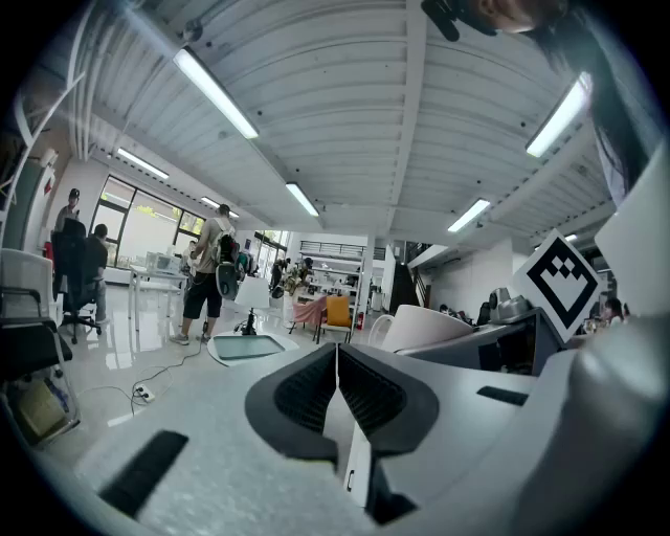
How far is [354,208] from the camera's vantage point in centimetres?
355.5

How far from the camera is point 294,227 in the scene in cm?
490.8

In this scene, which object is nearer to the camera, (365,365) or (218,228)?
(365,365)

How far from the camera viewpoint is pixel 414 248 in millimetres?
5367

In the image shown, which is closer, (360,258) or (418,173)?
(418,173)

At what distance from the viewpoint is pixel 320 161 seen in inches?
86.47

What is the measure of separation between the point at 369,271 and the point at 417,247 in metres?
2.45

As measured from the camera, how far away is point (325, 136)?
1701mm

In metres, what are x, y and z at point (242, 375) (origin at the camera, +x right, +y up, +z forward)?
(-0.047, -0.055, 0.064)

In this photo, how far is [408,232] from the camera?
13.745 ft

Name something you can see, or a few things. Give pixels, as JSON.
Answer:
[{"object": "cup", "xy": [424, 326]}]

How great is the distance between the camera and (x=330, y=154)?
6.634ft

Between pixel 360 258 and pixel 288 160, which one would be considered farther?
pixel 360 258

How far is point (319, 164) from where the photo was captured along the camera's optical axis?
7.441 feet

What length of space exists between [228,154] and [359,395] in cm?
328.9

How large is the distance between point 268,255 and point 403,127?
5605 millimetres

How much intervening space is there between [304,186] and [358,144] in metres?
1.50

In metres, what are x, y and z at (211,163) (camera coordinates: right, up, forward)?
(-2.318, 1.928, 2.201)
